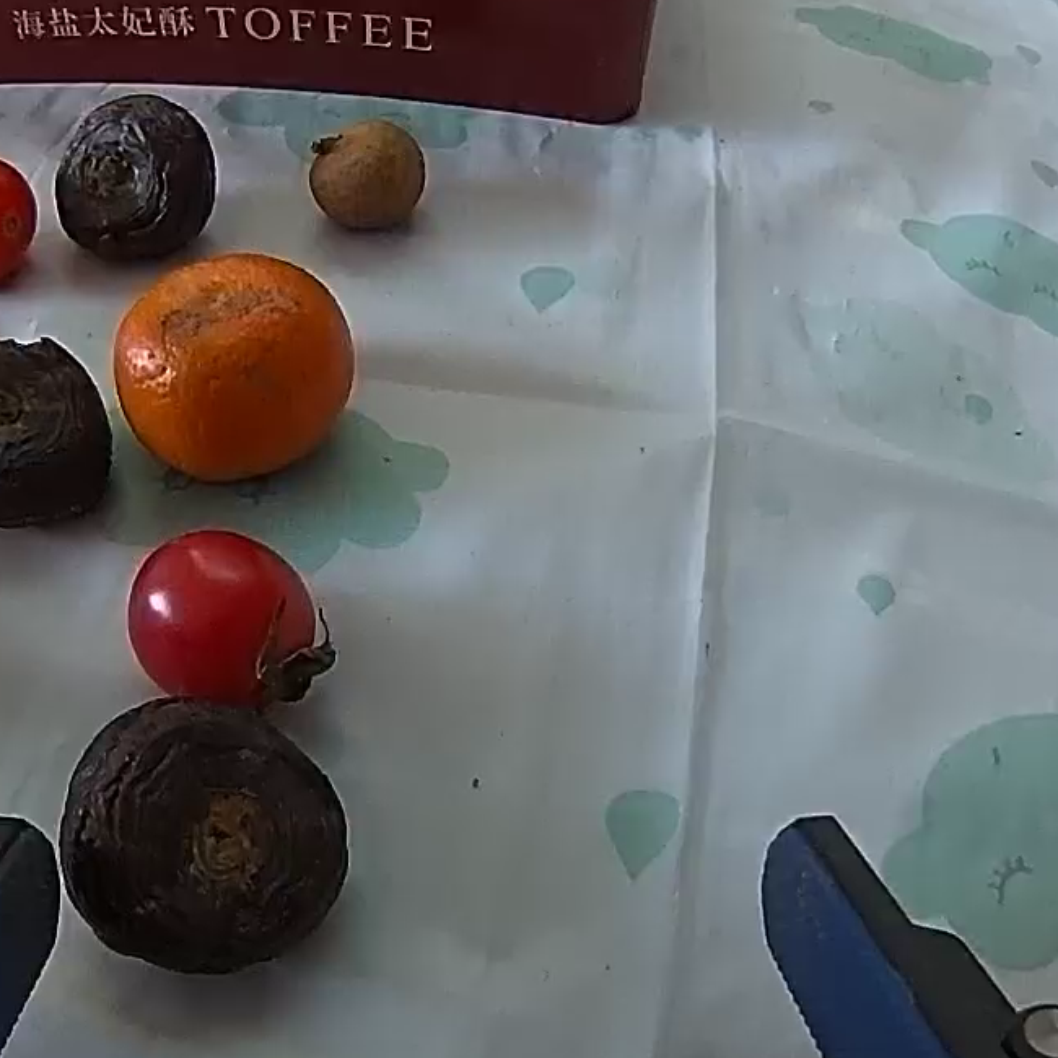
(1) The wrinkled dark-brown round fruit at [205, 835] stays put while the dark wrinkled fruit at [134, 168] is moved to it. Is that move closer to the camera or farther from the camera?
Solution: closer
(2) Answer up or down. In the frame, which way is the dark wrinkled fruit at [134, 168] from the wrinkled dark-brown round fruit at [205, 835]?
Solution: up
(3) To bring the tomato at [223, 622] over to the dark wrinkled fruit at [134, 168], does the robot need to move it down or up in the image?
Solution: up
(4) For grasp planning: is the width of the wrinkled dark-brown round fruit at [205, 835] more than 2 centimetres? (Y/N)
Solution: Y
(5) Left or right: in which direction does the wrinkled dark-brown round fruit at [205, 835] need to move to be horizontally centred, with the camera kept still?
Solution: right
